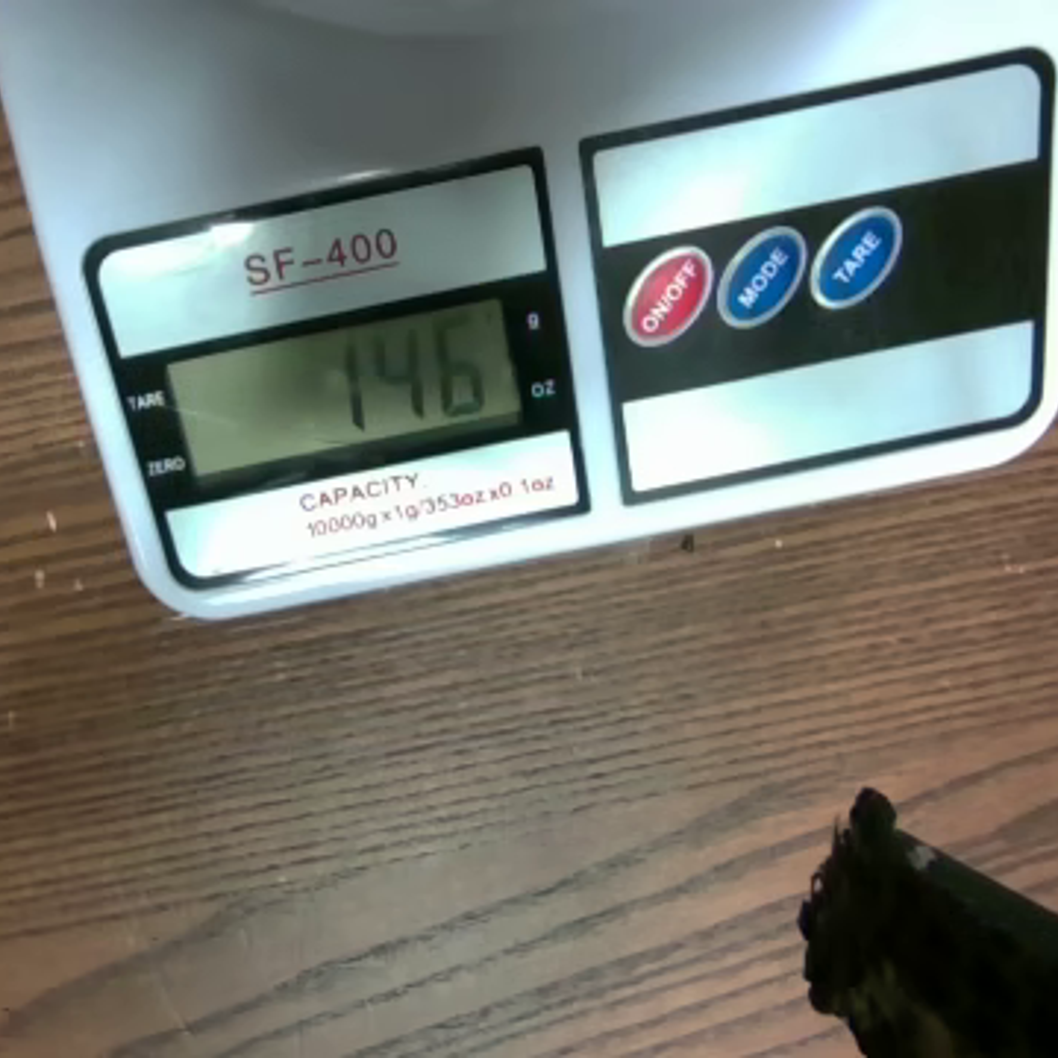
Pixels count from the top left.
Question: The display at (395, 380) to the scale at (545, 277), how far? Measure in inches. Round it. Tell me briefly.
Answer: The real-world distance between the display at (395, 380) and the scale at (545, 277) is approximately 1 in.

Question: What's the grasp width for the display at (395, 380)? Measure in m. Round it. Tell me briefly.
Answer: Side to side, the width of the display at (395, 380) is about 0.02 m.

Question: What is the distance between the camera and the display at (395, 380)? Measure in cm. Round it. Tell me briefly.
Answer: Relative to the camera, the display at (395, 380) sits at a depth of 15 cm.

